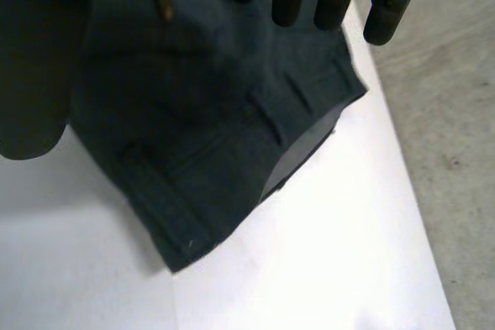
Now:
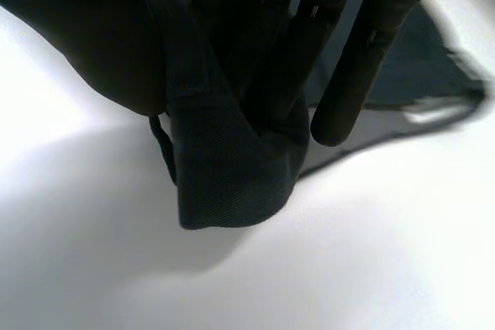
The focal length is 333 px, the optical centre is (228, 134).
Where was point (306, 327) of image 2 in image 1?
out of view
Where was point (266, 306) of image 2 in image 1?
out of view
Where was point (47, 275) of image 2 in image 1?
out of view
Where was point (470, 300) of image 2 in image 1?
out of view
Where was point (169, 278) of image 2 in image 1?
out of view
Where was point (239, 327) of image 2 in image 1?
out of view
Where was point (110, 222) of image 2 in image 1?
out of view
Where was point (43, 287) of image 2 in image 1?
out of view
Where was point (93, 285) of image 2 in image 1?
out of view
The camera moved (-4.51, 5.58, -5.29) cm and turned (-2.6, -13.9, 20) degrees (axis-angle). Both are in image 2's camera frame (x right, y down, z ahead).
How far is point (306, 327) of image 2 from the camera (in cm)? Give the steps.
In image 1: out of view, so can't triangulate
Estimated depth: about 17.1 cm
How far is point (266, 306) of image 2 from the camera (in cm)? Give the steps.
In image 1: out of view, so can't triangulate
Estimated depth: about 16.9 cm
